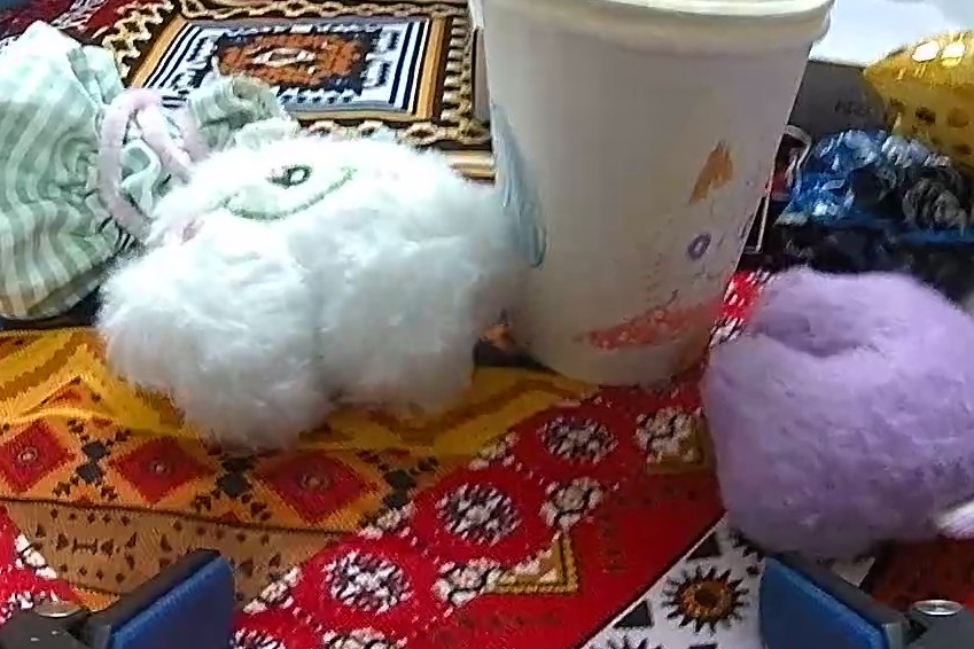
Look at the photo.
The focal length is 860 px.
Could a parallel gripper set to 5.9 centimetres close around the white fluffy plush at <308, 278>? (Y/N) N
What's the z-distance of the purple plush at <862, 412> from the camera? 16 centimetres
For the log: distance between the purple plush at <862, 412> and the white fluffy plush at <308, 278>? 11 centimetres
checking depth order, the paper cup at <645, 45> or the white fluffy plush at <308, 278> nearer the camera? the paper cup
